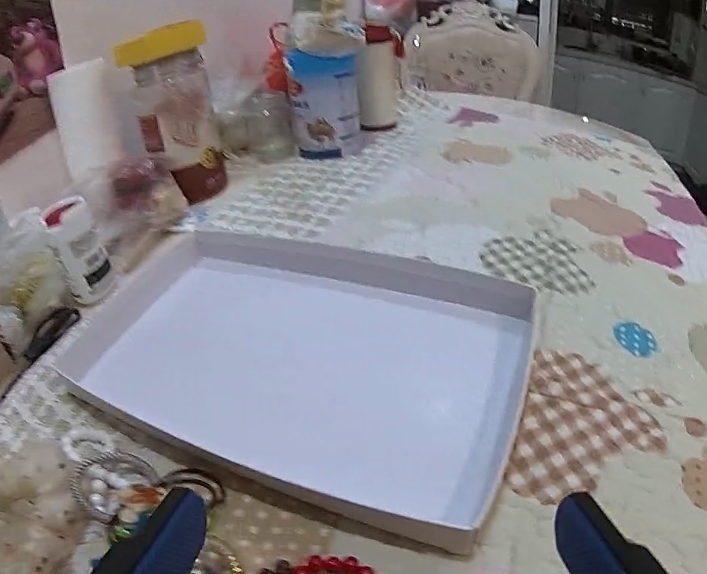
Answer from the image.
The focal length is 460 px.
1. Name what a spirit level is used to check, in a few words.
Whether a surface is level or plumb
2. What distance is the empty white shallow box located at [321, 379] from the camera at? Roughly is fine.
approx. 31 cm
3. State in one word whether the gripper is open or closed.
Open
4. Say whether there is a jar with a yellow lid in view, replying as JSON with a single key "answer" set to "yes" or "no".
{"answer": "yes"}
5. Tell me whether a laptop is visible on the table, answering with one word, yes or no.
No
